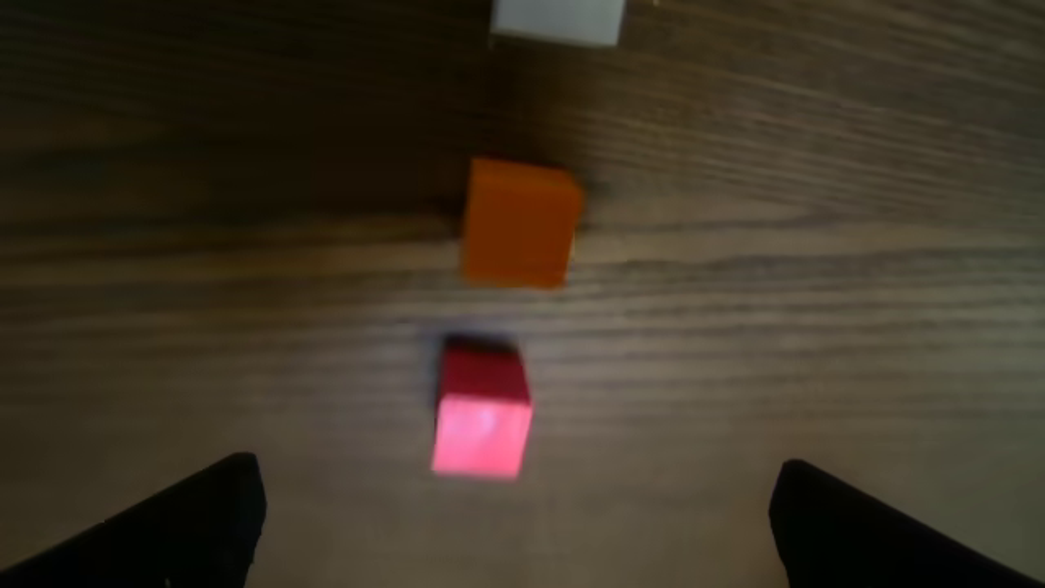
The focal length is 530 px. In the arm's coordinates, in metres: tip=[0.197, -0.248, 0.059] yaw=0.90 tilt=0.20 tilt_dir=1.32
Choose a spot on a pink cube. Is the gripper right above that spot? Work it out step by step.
Pink cube: pixel (482, 428)
Where the gripper would land: (485, 325)
Error right in the image ≈ -0.004 m
Error up in the image ≈ -0.019 m
Image right, in the arm's axes = (cos(yaw), sin(yaw)) = (cos(0.90), sin(0.90)) = (0.622, 0.783)
Image up, in the arm's axes = (-sin(yaw), cos(yaw)) = (-0.783, 0.622)
Move = error right × image right + error up × image up = -0.004 × (0.622, 0.783) + (-0.019) × (-0.783, 0.622) = (0.012, -0.015) m
Target = tip + move = (0.197, -0.248) + (0.012, -0.015) = (0.209, -0.263) m
Length of the move = √(0.012² + (-0.015)²) = 0.019 m
Lined up (within 0.02 m)? 0.019 < 0.02, so yes
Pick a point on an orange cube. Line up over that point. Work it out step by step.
Orange cube: pixel (521, 221)
Where the gripper would land: (485, 325)
Error right in the image ≈ 0.007 m
Error up in the image ≈ 0.039 m
Image right, in the arm's axes = (cos(yaw), sin(yaw)) = (cos(0.90), sin(0.90)) = (0.622, 0.783)
Image up, in the arm's axes = (-sin(yaw), cos(yaw)) = (-0.783, 0.622)
Move = error right × image right + error up × image up = 0.007 × (0.622, 0.783) + 0.039 × (-0.783, 0.622) = (-0.026, 0.030) m
Target = tip + move = (0.197, -0.248) + (-0.026, 0.030) = (0.171, -0.218) m
Length of the move = √((-0.026)² + 0.030²) = 0.040 m
Already lined up (within 0.02 m)? 0.040 ≥ 0.02, so no
